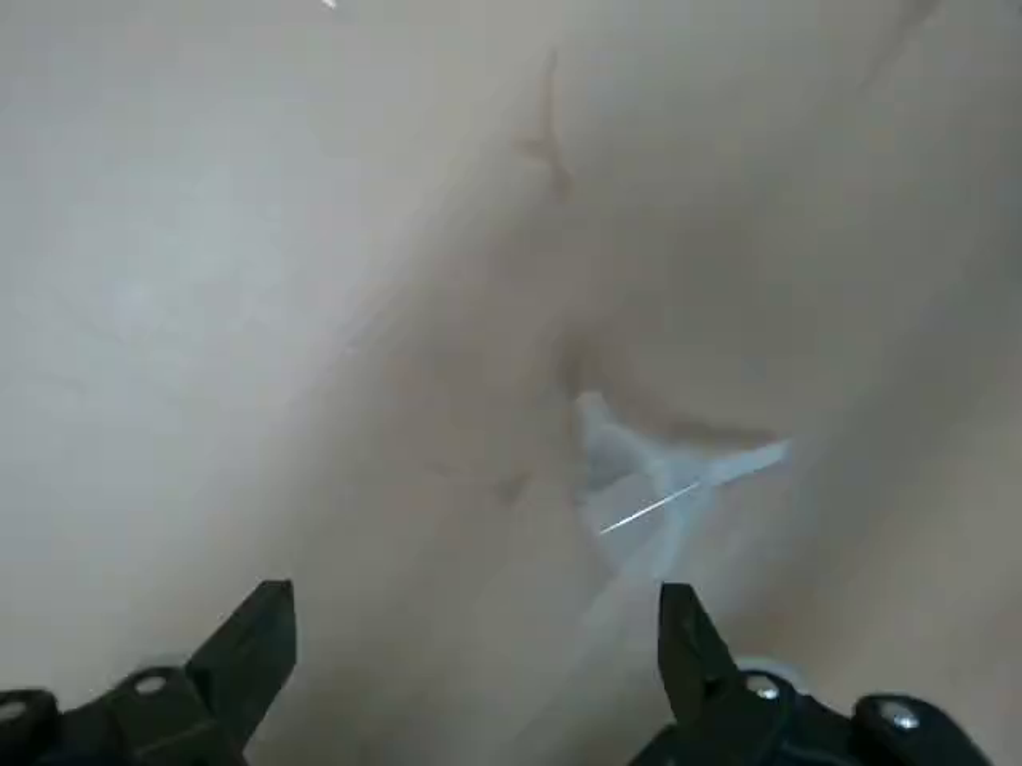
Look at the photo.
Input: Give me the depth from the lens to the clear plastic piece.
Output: 399 mm
